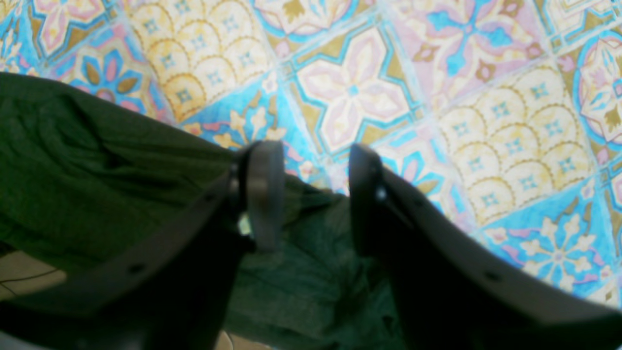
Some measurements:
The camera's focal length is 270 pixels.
Query: Is a bright tablecloth in the frame? Reply YES or NO.
Result: YES.
Query: How far back from the lens is the surface at column 442, row 119 in mm? Roughly is fine.
Result: 194 millimetres.
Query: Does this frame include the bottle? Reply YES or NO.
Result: NO.
